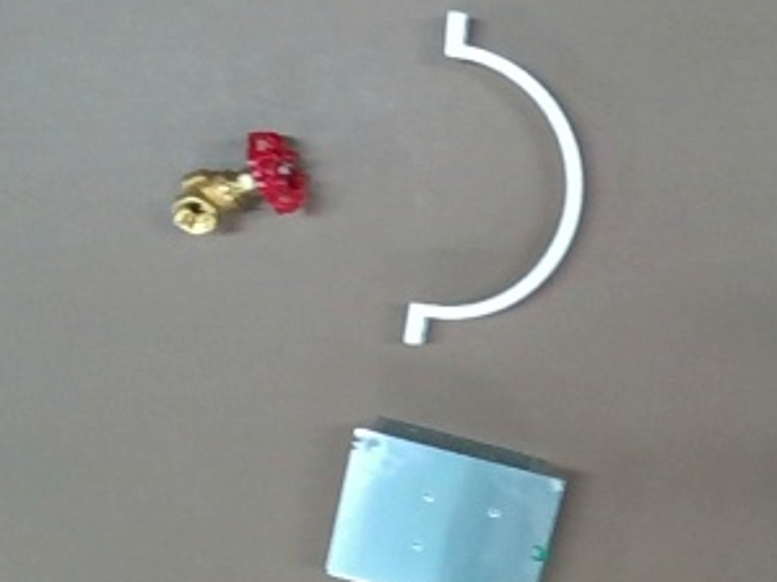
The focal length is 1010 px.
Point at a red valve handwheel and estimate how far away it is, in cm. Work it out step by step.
Pixel: (274, 162)
Opposite edges: (264, 134), (293, 212)
Span in pixels = √((293 - 264)² + (212 - 134)²) = 83 px
True span ≈ 4.7 cm
Depth = focal length · true span / span in pixels = 1010 · 4.7 / 83 = 57.2 cm
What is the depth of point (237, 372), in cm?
64.6
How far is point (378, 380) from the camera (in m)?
0.642
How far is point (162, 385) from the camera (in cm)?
65.0
